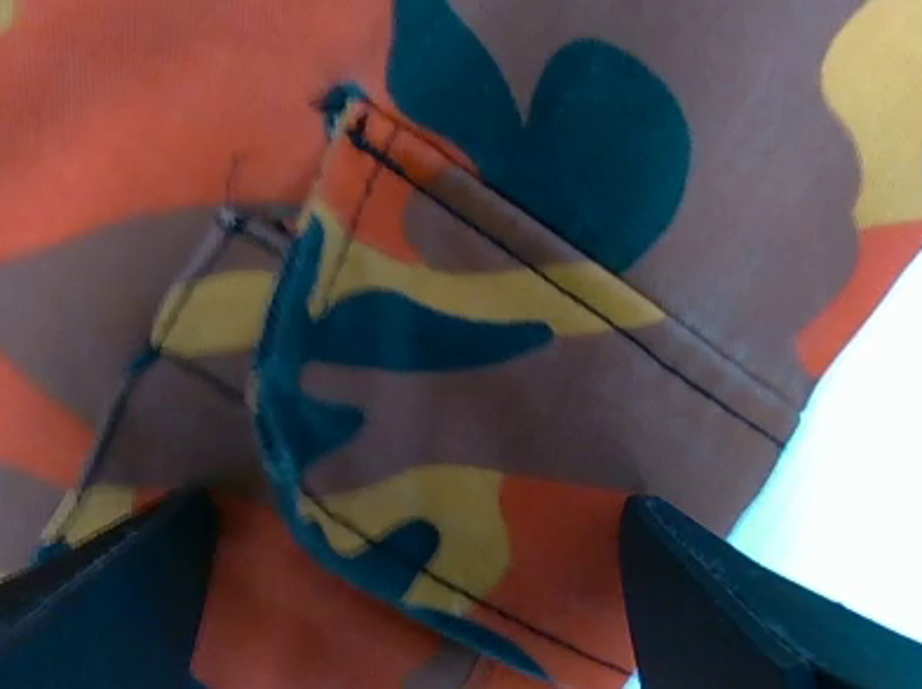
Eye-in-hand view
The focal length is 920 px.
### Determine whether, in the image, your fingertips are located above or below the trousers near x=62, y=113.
Below.

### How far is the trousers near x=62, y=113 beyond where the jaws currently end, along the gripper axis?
0.031 metres.

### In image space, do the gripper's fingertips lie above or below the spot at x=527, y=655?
Above.

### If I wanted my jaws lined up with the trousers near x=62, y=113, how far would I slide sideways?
Left by 0.049 metres.

